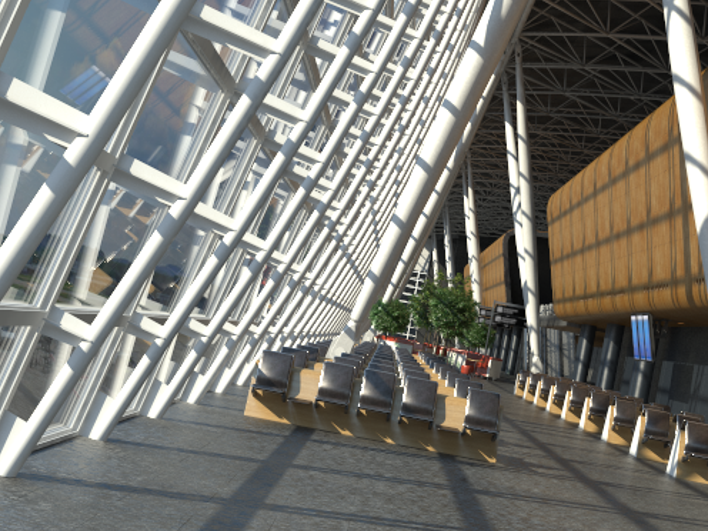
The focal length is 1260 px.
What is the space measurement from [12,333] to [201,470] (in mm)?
2772

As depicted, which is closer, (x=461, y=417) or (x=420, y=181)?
(x=461, y=417)

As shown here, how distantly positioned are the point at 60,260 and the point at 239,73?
3381 millimetres

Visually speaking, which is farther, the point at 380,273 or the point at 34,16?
the point at 380,273

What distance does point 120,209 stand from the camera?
30.5ft

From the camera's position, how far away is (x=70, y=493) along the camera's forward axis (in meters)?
8.03

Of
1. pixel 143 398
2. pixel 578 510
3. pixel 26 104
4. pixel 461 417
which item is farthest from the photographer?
pixel 461 417

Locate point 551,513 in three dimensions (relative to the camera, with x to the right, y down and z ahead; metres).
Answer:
(1.85, 2.32, 11.80)

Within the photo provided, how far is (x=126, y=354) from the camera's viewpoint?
11.9 meters

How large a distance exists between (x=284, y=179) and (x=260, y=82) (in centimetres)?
920

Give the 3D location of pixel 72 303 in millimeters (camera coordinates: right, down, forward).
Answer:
(-2060, 277, 9102)

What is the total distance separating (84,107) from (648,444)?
54.7ft

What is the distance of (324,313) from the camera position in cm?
3250

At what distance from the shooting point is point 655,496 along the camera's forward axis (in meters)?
15.5

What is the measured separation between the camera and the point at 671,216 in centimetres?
3031

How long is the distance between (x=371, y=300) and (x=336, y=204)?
497 cm

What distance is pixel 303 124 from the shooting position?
1096 centimetres

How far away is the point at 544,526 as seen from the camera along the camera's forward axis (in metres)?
10.8

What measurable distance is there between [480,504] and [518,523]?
794 millimetres

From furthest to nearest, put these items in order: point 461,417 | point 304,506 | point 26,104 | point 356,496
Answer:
point 461,417 > point 356,496 > point 304,506 > point 26,104

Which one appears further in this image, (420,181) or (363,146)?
(420,181)

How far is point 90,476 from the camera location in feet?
29.1

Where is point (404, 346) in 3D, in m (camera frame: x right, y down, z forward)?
(2.21, 3.56, 55.37)
